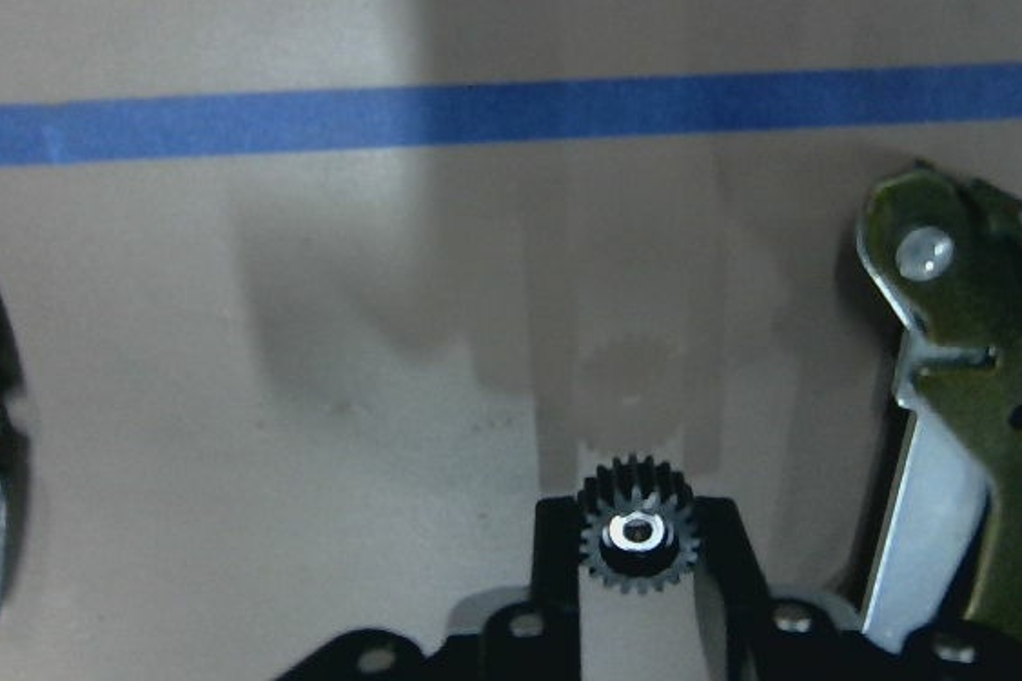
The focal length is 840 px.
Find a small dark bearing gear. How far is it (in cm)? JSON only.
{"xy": [639, 536], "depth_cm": 14.5}
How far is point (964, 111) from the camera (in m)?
0.14
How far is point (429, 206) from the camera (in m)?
0.14
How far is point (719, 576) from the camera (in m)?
0.13
